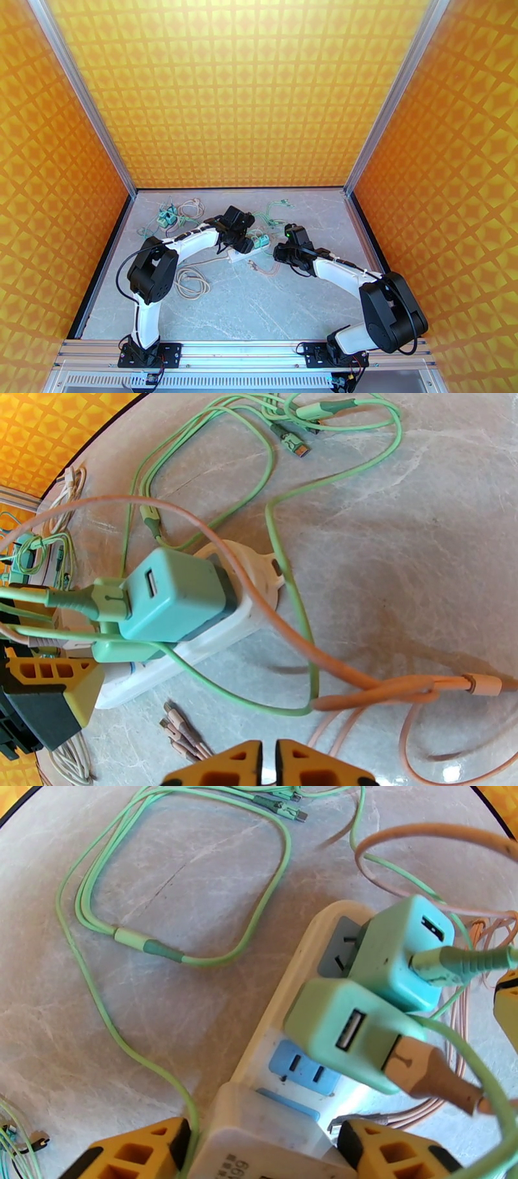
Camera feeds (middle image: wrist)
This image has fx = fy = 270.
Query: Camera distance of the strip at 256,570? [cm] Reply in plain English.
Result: It's 13.5 centimeters away.
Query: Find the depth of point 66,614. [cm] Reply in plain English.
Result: Depth: 12.4 centimeters.
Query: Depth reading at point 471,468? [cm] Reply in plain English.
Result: The depth is 11.1 centimeters.
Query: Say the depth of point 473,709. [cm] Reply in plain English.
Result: 10.3 centimeters from the camera.
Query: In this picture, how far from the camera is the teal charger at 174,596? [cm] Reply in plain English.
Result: It's 9.4 centimeters away.
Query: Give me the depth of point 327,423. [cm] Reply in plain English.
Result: The depth is 15.4 centimeters.
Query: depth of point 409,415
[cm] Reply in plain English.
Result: I'd estimate 12.9 centimeters.
